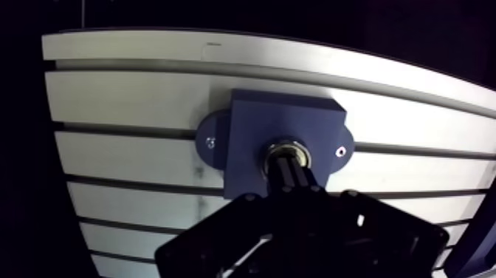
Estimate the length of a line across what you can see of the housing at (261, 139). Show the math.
Actual size ~ 10.3 cm
Endpoints: (197, 151), (344, 124)
Size in the image = sqrt((344 - 197)**2 + (151 - 124)**2) = 149 px
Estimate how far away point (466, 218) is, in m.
0.28
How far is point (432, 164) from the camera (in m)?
0.23
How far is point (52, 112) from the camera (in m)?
0.19
